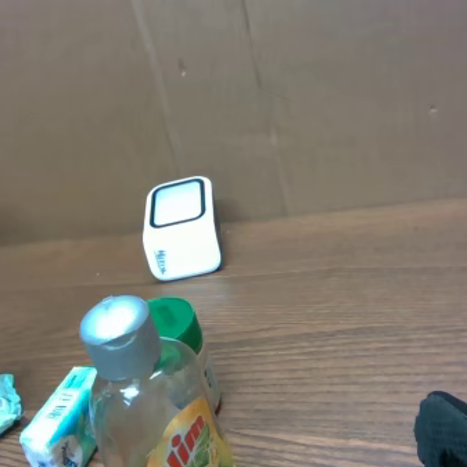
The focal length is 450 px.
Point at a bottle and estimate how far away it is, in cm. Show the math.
Location: (165, 452)
Opposite edges: (93, 428), (202, 388)
Apparent size = sqrt((202 - 93)^2 + (428 - 388)^2) = 116 px
True size: about 5.2 cm
Distance = focal length * true size / apparent size = 450 * 5.2 / 116 = 20.2 cm
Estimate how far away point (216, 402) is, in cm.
34.2
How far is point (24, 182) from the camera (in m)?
0.79
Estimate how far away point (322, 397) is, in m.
0.33
